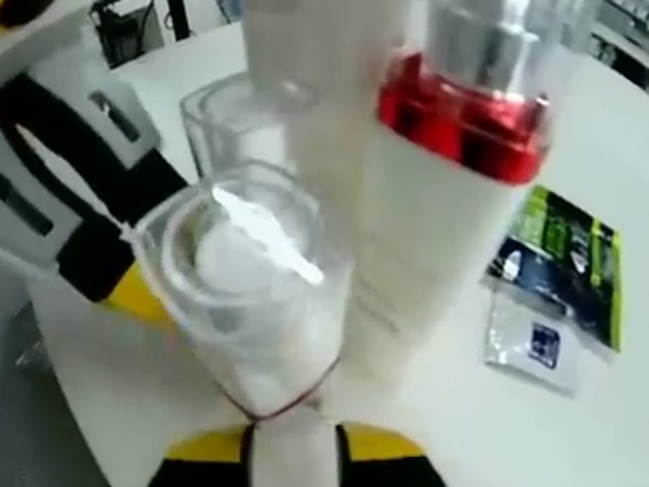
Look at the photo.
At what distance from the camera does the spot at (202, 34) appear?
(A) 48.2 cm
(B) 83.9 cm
A
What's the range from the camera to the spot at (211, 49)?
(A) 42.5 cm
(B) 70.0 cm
A
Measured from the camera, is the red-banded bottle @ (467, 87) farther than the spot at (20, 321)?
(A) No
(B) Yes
A
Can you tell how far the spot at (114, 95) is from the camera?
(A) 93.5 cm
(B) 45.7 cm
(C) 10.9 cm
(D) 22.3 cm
C
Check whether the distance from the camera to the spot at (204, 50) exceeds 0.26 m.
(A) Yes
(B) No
A
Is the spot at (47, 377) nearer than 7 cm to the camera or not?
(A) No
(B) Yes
A
